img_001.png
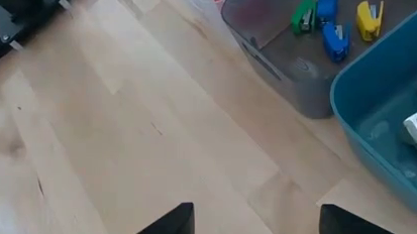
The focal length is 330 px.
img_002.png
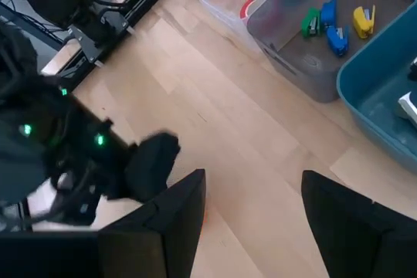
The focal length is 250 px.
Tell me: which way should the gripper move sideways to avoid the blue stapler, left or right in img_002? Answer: left
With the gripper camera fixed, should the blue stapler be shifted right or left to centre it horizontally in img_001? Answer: left
